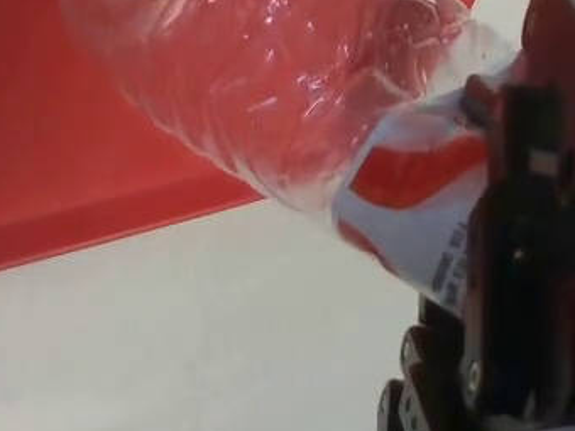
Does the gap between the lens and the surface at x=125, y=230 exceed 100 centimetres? No
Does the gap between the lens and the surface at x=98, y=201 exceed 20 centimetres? Yes
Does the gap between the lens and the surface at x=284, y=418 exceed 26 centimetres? Yes
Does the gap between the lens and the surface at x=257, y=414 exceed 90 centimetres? No
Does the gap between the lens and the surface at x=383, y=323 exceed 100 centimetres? No
